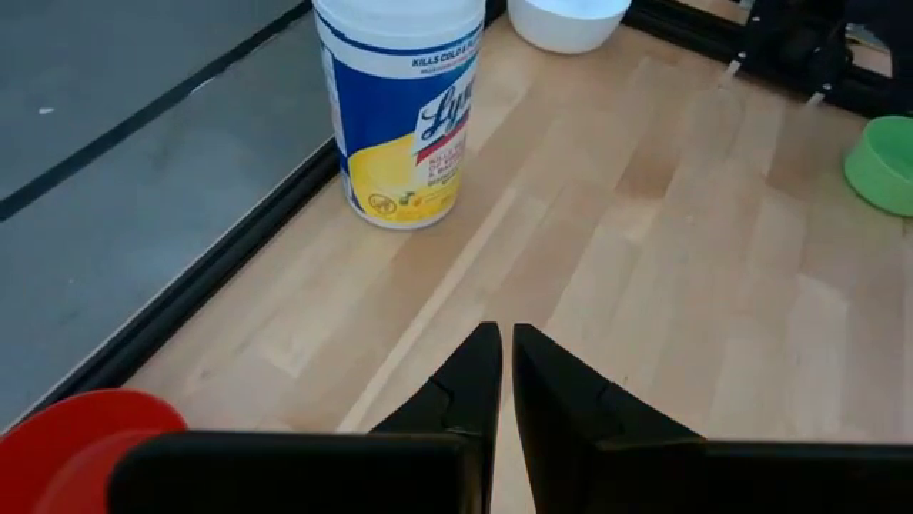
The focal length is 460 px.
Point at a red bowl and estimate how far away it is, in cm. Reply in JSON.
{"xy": [62, 450], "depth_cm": 28.5}
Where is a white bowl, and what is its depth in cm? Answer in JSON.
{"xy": [565, 26], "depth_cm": 54.5}
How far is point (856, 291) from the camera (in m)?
0.432
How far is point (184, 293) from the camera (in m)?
0.349
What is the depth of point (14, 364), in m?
1.118
